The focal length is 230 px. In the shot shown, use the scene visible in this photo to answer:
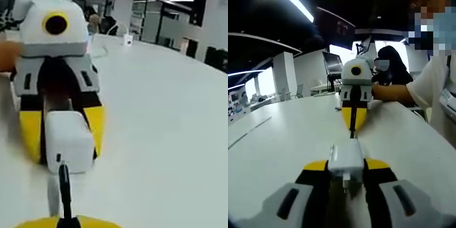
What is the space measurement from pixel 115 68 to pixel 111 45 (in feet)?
1.75

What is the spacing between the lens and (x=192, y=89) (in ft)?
1.92

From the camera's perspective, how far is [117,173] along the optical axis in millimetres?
196

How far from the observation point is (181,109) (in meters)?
0.41

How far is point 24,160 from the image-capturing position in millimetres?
181

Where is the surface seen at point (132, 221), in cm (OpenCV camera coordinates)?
(1.6, 7.6, 14.8)

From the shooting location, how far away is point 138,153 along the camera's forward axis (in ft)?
0.78

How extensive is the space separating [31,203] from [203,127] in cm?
29.4

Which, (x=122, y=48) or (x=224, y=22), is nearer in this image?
(x=122, y=48)

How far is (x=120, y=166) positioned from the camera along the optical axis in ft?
0.68

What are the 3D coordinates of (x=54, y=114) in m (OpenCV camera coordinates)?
(-0.051, 0.000, 0.191)

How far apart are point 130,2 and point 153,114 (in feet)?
20.56

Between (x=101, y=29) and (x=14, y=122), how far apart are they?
480.9 centimetres

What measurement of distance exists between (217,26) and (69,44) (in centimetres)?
334.3

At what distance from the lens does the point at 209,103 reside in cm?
49.7

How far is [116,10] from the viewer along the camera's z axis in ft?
19.26

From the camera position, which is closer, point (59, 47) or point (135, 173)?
point (135, 173)

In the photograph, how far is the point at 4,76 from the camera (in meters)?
0.38

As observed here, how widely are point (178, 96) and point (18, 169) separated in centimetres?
39.7

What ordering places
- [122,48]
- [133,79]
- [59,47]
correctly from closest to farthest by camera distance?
[59,47]
[133,79]
[122,48]

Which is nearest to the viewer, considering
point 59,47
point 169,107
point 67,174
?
point 67,174

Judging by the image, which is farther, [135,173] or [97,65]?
[97,65]

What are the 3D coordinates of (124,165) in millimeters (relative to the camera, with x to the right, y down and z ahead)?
(10, 49, 210)
